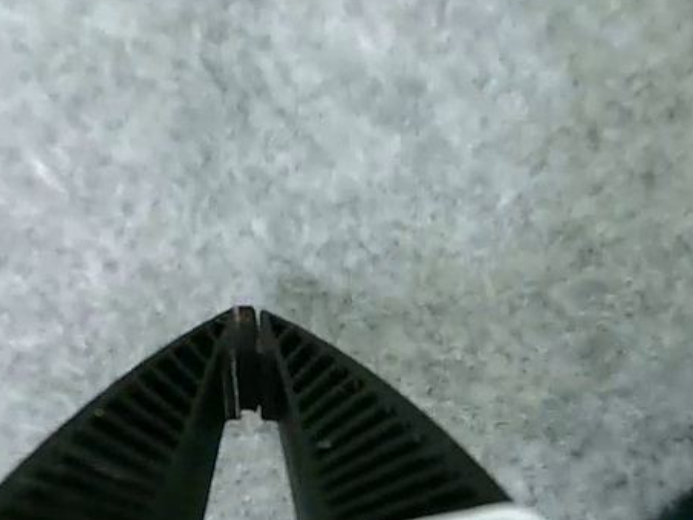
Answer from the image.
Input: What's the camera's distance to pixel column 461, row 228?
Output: 13.0cm
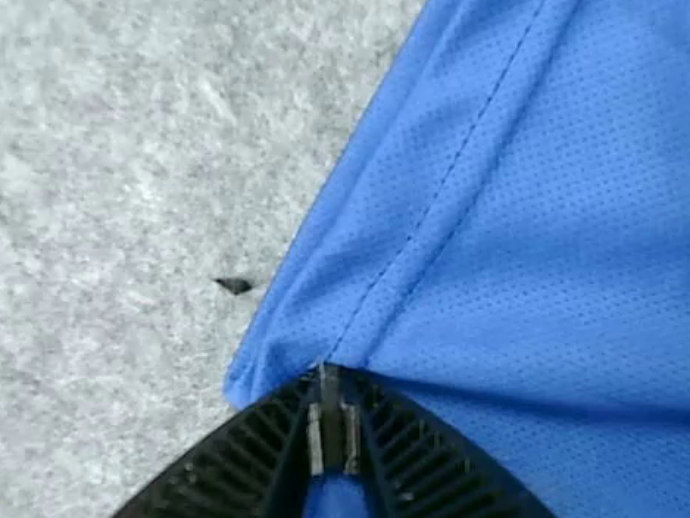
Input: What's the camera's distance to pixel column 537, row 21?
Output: 11.2cm
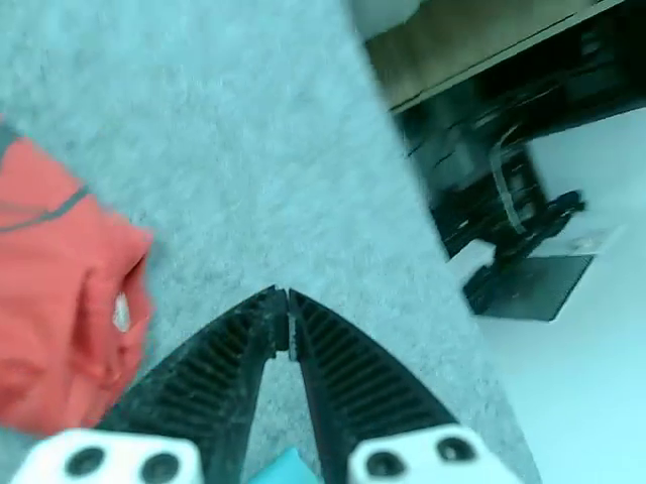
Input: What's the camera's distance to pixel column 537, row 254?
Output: 137.8cm
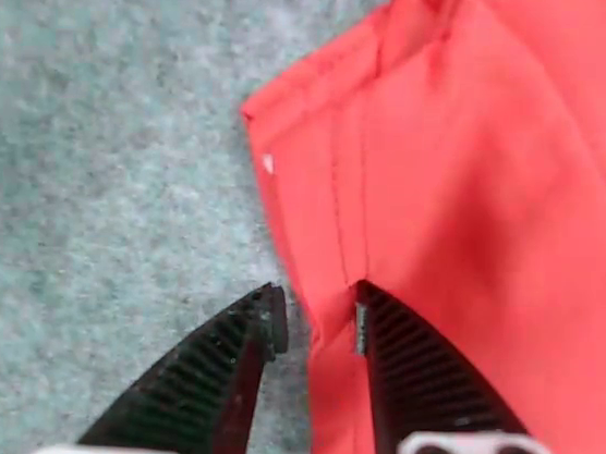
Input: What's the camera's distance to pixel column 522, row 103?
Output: 10.1cm
